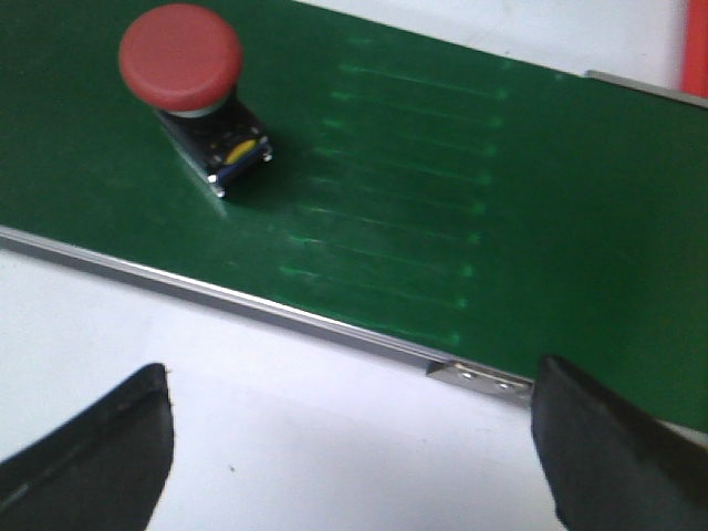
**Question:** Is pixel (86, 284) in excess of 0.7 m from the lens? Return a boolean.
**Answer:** false

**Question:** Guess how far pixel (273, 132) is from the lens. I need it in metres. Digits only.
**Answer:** 0.249

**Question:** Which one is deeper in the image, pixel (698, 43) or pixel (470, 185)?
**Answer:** pixel (698, 43)

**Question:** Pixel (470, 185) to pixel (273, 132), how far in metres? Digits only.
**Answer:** 0.093

